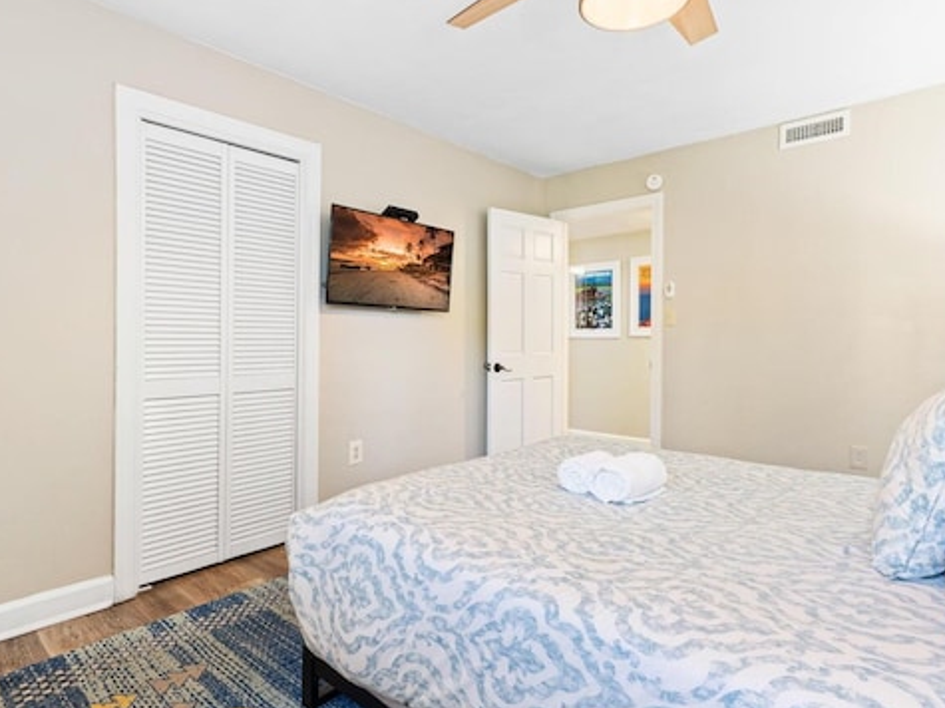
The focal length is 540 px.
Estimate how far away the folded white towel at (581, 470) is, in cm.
168.8
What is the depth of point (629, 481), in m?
1.614
